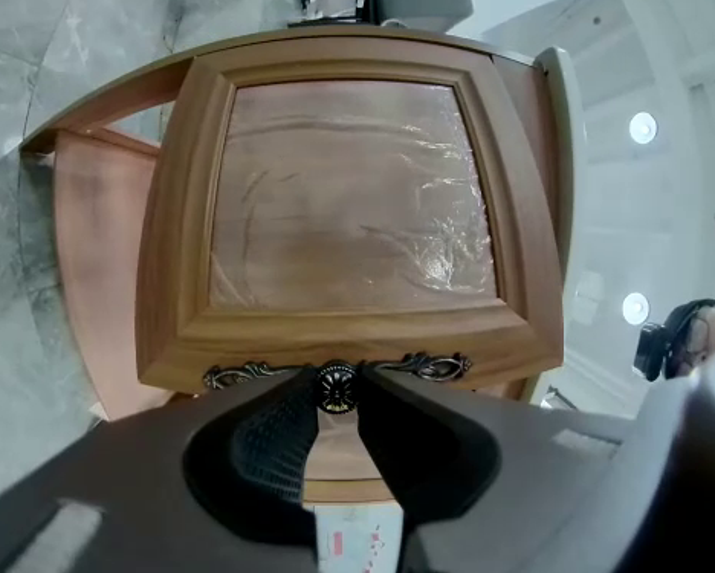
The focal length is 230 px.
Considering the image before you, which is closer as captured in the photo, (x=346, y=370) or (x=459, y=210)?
(x=346, y=370)

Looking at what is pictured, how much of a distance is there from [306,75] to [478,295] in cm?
19.1

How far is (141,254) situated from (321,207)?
12.6 centimetres

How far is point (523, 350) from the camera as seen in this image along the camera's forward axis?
5.15 inches

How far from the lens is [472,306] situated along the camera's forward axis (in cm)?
13.1

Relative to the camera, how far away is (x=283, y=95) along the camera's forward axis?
12.4 cm

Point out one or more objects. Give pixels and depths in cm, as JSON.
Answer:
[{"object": "dark round knob", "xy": [336, 385], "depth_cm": 10.3}, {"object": "cabinet door", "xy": [346, 213], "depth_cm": 12.8}]

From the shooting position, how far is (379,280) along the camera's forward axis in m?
0.129

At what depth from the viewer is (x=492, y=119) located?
0.436 ft

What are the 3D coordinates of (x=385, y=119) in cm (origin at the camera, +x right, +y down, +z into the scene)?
(2.1, -10.9, 12.9)

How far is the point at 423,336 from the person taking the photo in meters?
0.126

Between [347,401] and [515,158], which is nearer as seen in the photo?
[347,401]

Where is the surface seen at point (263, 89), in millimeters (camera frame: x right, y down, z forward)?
(-66, -142, 122)

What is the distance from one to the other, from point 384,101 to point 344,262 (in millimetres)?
116

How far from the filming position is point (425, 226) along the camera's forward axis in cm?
13.1

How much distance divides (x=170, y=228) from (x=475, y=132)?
0.710 feet

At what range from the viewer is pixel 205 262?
120 millimetres
